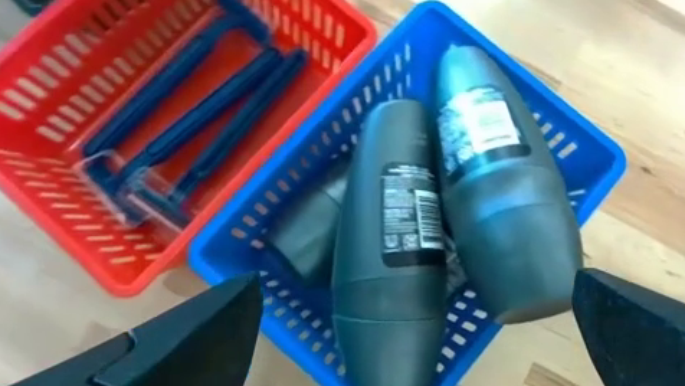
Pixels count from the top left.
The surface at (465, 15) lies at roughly 26.8 cm from the camera.
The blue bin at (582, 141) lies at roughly 19.6 cm from the camera.
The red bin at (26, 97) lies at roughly 22.6 cm from the camera.
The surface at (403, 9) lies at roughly 27.0 cm from the camera.
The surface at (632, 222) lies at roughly 23.8 cm from the camera.
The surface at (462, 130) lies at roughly 17.6 cm from the camera.
